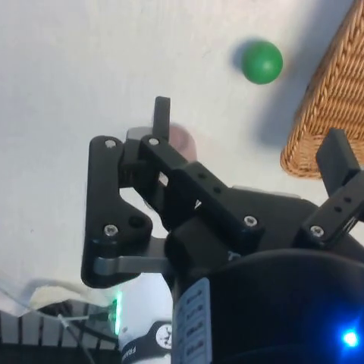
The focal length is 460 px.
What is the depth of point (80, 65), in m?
0.513
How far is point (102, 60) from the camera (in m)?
0.509
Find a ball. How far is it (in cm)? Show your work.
Location: (261, 62)
Edges: (262, 41), (262, 84)
Apparent size = 84 − 41 = 43 px
Physical size ≈ 4.3 cm
Depth = focal length × physical size / apparent size = 460 × 4.3 / 43 = 46.0 cm
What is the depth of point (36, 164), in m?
0.616
